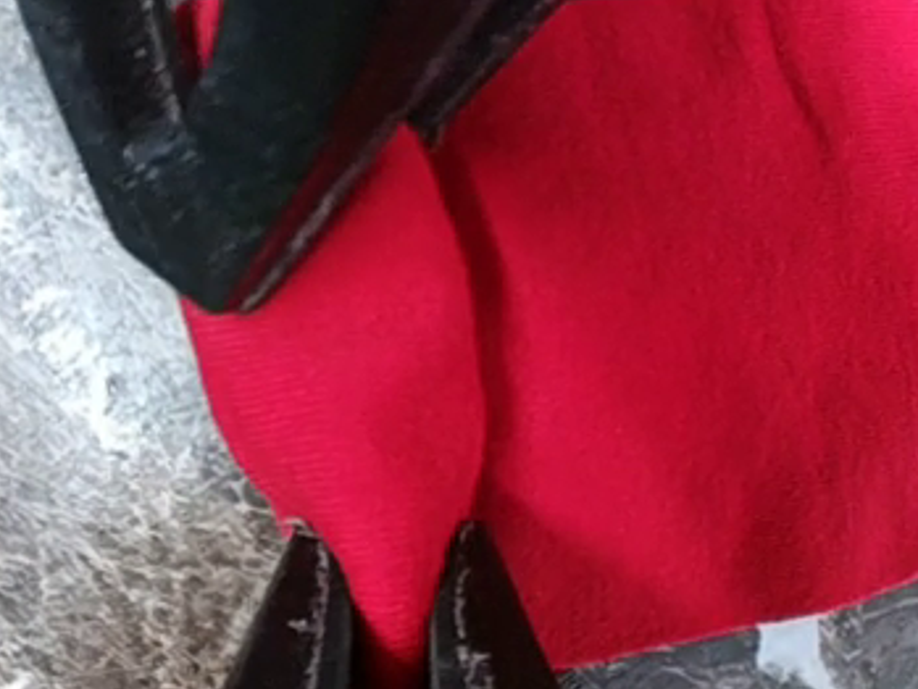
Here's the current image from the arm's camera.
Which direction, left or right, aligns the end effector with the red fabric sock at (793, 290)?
Right, judging by the image.
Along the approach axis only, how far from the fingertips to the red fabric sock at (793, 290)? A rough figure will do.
3 cm or so.
